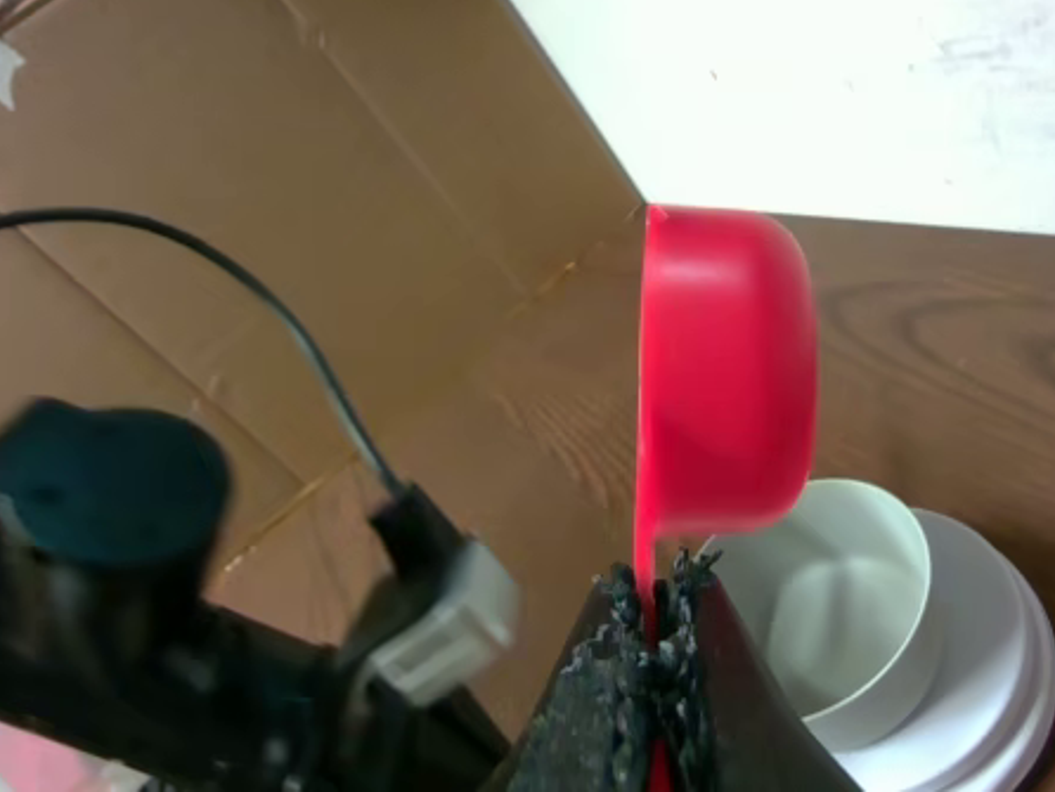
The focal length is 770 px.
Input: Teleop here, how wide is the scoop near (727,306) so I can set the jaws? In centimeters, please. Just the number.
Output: 2.1
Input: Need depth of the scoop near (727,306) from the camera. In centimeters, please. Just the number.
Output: 9.1
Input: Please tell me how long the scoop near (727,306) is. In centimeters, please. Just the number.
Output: 4.0
